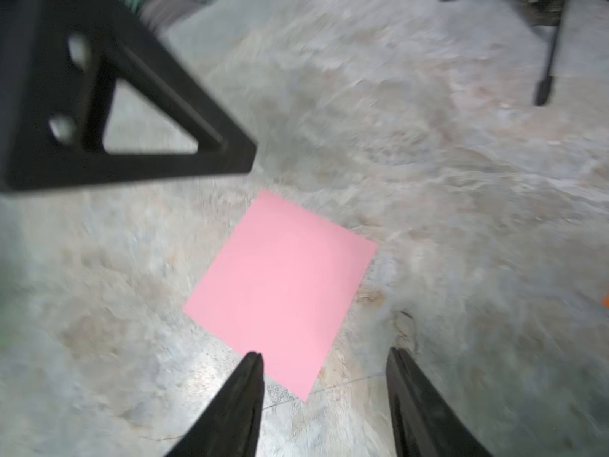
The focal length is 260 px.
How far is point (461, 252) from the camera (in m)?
0.20
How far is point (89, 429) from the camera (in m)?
0.19
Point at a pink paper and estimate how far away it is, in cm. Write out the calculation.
Pixel: (277, 288)
Endpoints: (213, 261), (341, 322)
Apparent span = sqrt((341 - 213)**2 + (322 - 261)**2) = 142 px
Physical span ~ 12.1 cm
Depth = focal length * physical span / apparent span = 260 * 12.1 / 142 = 22.2 cm
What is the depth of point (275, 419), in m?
0.17
